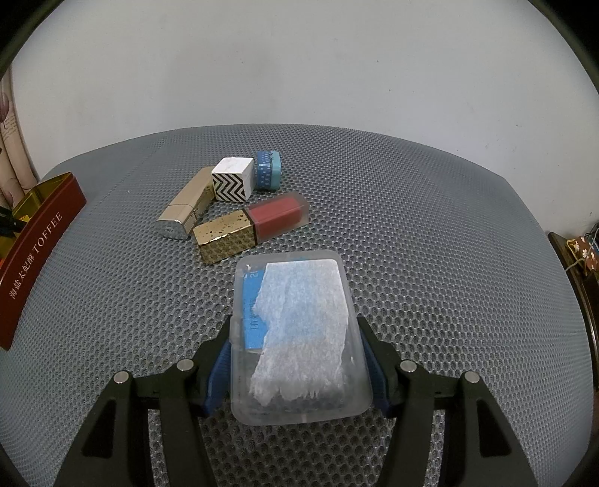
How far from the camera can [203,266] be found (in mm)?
168

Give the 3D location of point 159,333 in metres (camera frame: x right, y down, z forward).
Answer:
(-0.093, 0.055, 0.129)

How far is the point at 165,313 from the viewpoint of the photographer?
0.14 m

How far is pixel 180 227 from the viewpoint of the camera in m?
0.17

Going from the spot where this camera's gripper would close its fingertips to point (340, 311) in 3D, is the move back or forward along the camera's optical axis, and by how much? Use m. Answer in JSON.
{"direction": "back", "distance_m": 0.024}

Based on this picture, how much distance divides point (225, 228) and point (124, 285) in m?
0.10

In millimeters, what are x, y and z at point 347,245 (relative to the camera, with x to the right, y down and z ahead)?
(41, -5, 184)

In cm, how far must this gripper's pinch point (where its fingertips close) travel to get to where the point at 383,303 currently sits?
6.3

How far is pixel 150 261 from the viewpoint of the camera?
0.17 meters

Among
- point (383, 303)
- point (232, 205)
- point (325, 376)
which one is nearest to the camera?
point (325, 376)

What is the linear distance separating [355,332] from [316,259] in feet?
0.15

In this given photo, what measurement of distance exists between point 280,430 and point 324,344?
6.1 centimetres

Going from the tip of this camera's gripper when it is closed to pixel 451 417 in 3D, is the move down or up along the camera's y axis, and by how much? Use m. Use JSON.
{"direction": "down", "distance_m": 0.026}

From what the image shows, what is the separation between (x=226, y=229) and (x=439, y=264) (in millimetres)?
180

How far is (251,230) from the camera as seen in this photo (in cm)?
17.2

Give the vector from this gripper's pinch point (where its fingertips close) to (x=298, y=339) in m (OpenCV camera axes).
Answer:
(0.000, 0.002, -0.034)

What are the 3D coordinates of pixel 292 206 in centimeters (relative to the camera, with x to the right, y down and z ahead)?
(-0.3, -3.7, 18.6)

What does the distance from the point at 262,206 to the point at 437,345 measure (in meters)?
0.17

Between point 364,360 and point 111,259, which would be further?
point 111,259

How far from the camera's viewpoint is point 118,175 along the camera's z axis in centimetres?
26.1

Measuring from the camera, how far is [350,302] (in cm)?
10.9

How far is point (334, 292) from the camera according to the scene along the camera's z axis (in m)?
0.11

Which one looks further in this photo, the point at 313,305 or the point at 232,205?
the point at 232,205

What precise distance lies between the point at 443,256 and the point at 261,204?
0.17 metres

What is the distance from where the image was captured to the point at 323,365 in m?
0.09

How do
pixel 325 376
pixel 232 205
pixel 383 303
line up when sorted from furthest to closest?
pixel 232 205
pixel 383 303
pixel 325 376

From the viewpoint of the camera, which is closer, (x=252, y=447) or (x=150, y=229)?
(x=252, y=447)
